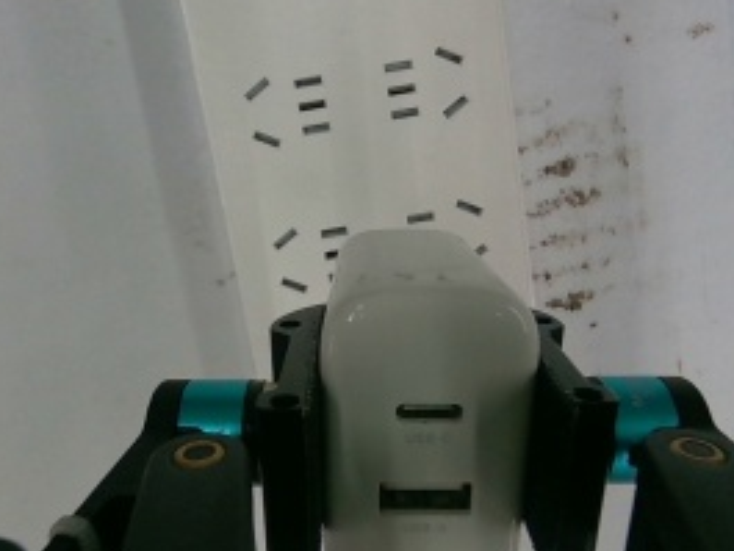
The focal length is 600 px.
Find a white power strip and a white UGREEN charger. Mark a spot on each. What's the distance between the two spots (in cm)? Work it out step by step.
White power strip: at (355, 81), depth ≈ 16.7 cm
White UGREEN charger: at (427, 333), depth ≈ 8.1 cm
Gap across the image ≈ 6.9 cm
Depth gap = 16.7 - 8.1 = 8.6 cm
Straight-line distance = √(gap across the image² + depth gap²) = √(6.9² + 8.6²) = 11.0 cm
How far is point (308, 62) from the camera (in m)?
0.166
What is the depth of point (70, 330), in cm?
21.0
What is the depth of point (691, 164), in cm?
20.0
